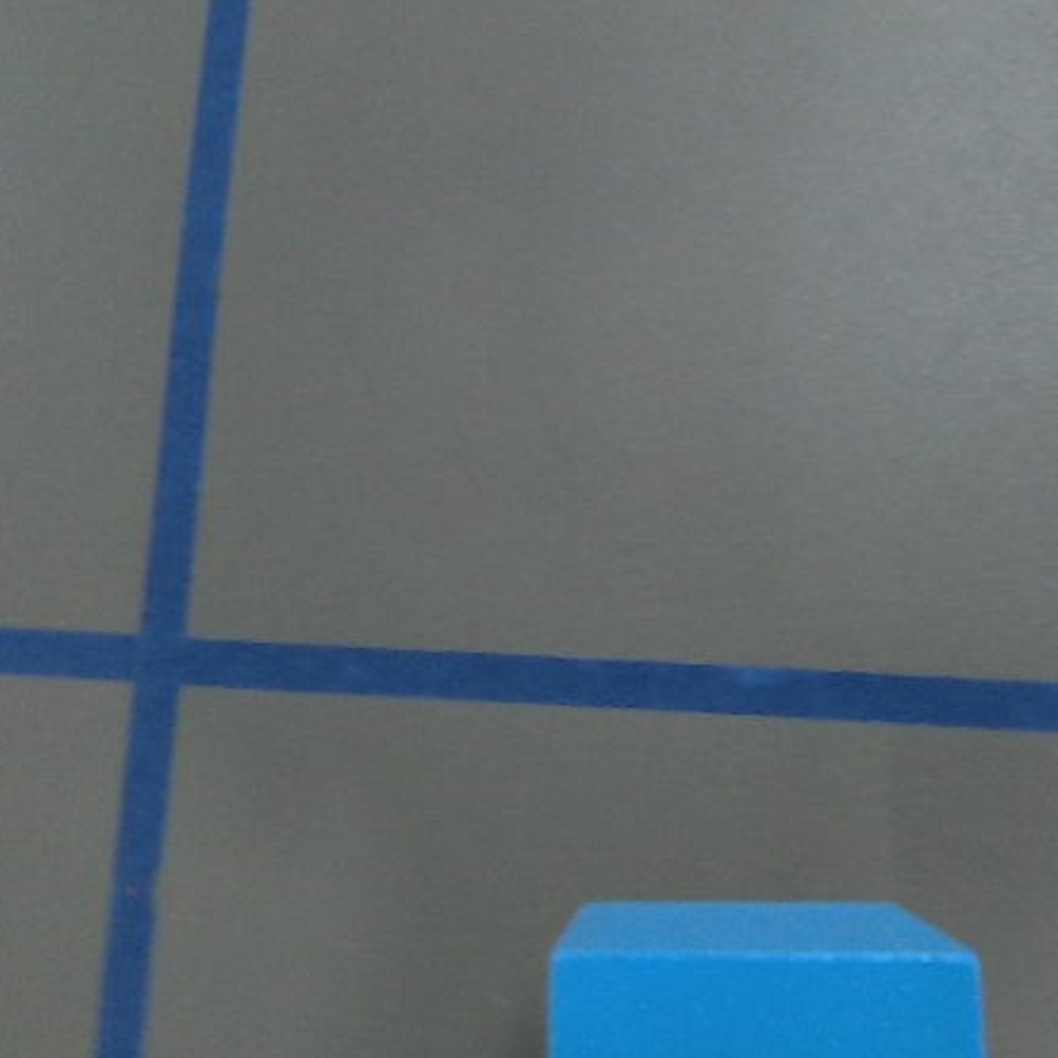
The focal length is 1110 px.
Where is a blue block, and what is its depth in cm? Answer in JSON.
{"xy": [684, 1004], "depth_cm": 13.2}
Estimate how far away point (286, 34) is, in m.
0.25
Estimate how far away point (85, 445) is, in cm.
23.8
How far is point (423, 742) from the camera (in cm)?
22.3
